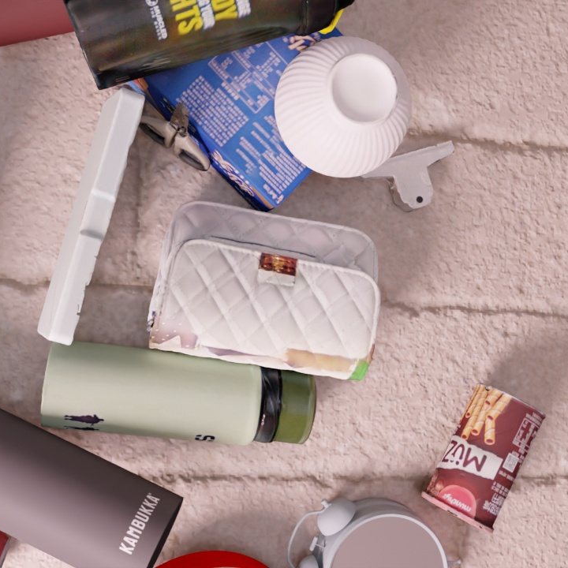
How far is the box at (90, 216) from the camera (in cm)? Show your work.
Opposite edges: (129, 88), (53, 341)
Actual size parallel to the image plane ≈ 21.4 cm
Apparent size = √((129 − 53)² + (341 − 88)²) = 264 px
Focal length ≈ 720 px
Distance = focal length × actual size ÷ apparent size = 720 × 21.4 ÷ 264 = 58.4 cm
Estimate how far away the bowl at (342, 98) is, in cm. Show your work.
Opposite edges: (342, 36), (342, 178)
Actual size parallel to the image plane ≈ 11.7 cm
Apparent size = 178 − 36 = 142 px
Distance = focal length × actual size ÷ apparent size = 720 × 11.7 ÷ 142 = 59.3 cm
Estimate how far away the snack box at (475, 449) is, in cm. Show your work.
Opposite edges: (515, 397), (455, 515)
Actual size parallel to the image plane ≈ 12.4 cm
Apparent size = √((515 − 455)² + (515 − 397)²) = 132 px
Distance = focal length × actual size ÷ apparent size = 720 × 12.4 ÷ 132 = 67.6 cm
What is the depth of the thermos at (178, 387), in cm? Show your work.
Opposite edges: (43, 381), (316, 407)
Actual size parallel to the image plane ≈ 24.0 cm
Apparent size = √((316 − 43)² + (407 − 381)²) = 274 px
Distance = focal length × actual size ÷ apparent size = 720 × 24.0 ÷ 274 = 63.1 cm
